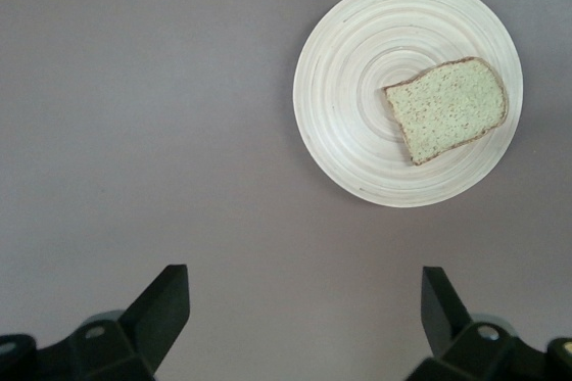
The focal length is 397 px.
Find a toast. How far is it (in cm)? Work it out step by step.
Location: (448, 110)
Edges: (400, 127), (502, 83)
Span in pixels = √((502 − 400)² + (127 − 83)²) = 111 px
True span ≈ 14.3 cm
Depth = focal length × true span ÷ span in pixels = 397 × 14.3 ÷ 111 = 51.1 cm
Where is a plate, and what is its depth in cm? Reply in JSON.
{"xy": [347, 95], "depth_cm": 55.3}
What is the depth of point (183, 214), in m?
0.60
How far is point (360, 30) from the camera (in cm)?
53.2
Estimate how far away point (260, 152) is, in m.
0.59
